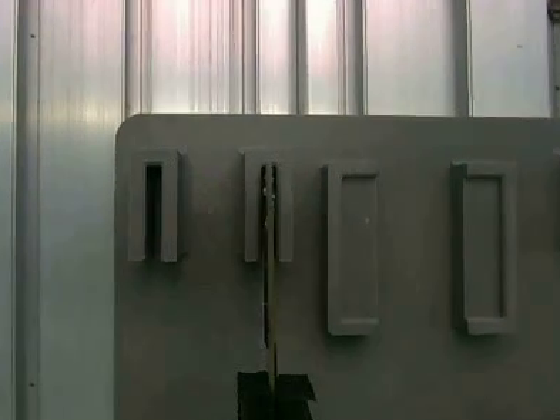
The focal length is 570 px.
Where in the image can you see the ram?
(270, 288)

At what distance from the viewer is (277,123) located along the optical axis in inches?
7.88

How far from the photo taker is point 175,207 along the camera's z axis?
17.8cm

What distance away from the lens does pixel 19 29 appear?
198mm

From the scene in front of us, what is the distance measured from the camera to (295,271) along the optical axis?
0.661 ft

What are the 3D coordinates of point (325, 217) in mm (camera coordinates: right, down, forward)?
(16, 2, 200)

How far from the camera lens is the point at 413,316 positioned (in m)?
0.207

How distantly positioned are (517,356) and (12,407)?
18.3cm

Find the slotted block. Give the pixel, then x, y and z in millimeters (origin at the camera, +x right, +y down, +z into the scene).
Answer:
(251, 205), at (-10, -2, 192)

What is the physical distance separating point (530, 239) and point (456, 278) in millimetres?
32

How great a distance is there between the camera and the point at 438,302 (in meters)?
0.208

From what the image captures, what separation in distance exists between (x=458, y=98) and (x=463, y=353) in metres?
0.093

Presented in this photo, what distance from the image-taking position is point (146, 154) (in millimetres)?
177

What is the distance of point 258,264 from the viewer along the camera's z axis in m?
0.199

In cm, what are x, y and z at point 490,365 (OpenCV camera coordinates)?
(7.5, 5.5, 21.1)

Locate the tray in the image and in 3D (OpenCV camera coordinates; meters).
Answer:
[207,325], at (-0.026, 0.040, 0.199)

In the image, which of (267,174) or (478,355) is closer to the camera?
(267,174)

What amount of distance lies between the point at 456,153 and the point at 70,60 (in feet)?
0.474
